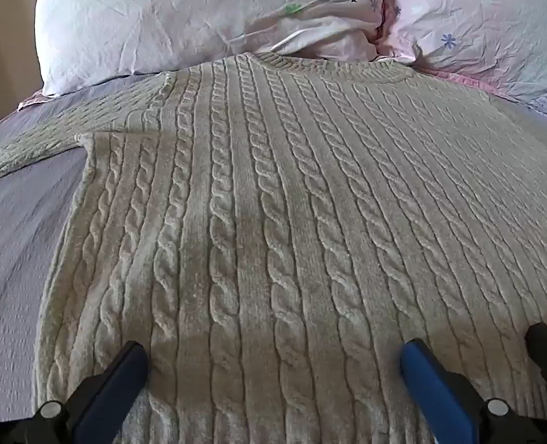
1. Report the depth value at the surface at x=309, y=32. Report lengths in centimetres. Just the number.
33.5
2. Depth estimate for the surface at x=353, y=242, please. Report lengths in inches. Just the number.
5.5
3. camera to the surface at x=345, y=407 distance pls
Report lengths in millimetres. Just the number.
88
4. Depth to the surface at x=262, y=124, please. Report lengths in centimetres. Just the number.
22.1
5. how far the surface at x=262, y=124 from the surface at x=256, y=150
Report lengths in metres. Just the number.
0.038
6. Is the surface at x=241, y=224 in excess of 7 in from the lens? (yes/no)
No.
